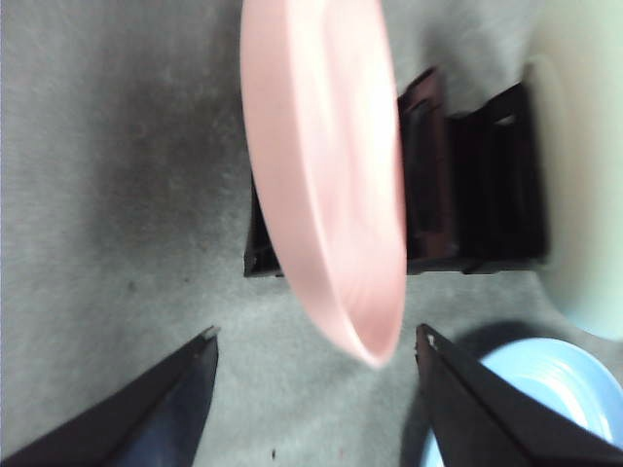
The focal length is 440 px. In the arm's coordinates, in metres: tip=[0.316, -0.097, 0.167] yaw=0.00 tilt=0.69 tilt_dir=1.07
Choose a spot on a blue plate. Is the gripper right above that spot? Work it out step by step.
Blue plate: pixel (550, 370)
Where the gripper would land: (227, 341)
Offset right in the image: about 0.236 m
Offset up in the image: about -0.021 m
Image right, in the arm's axes = (cos(yaw), sin(yaw)) = (cos(0.00), sin(0.00)) = (1.000, 0.000)
Image up, in the arm's axes = (-sin(yaw), cos(yaw)) = (0.000, 1.000)
Move = offset right * image right + offset up * image up = 0.236 * (1.000, 0.000) + (-0.021) * (0.000, 1.000) = (0.236, -0.021) m
Goal = tip + move = (0.316, -0.097) + (0.236, -0.021) = (0.552, -0.118) m
Distance to move = sqrt(0.236^2 + (-0.021)^2) = 0.237 m
Lined up (within 0.02 m)? 0.237 >= 0.02, so no
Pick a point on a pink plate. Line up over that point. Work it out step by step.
Pink plate: pixel (306, 187)
Where the gripper would land: (227, 341)
Offset right in the image: about -0.008 m, after correcting for the viewing angle (in raw pixels, the point is right of the landing spot)
Offset up in the image: about 0.042 m
Image right, in the arm's axes = (cos(yaw), sin(yaw)) = (cos(0.00), sin(0.00)) = (1.000, 0.000)
Image up, in the arm's axes = (-sin(yaw), cos(yaw)) = (0.000, 1.000)
Move = offset right * image right + offset up * image up = -0.008 * (1.000, 0.000) + 0.042 * (0.000, 1.000) = (-0.008, 0.042) m
Goal = tip + move = (0.316, -0.097) + (-0.008, 0.042) = (0.308, -0.055) m
Distance to move = sqrt((-0.008)^2 + 0.042^2) = 0.043 m
Lined up before moving (within 0.02 m)? 0.043 >= 0.02, so no
